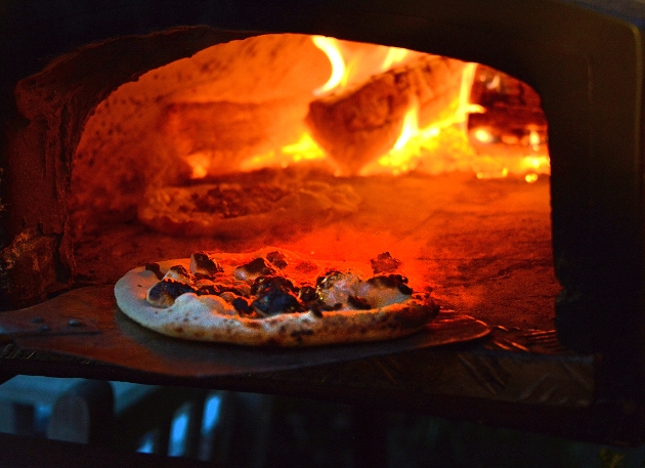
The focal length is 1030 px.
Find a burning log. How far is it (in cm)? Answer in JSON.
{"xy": [383, 109], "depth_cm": 123.7}
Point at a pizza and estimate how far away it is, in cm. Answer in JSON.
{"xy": [274, 300], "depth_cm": 81.0}
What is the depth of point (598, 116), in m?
0.775
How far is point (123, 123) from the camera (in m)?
1.145
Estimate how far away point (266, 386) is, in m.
0.828
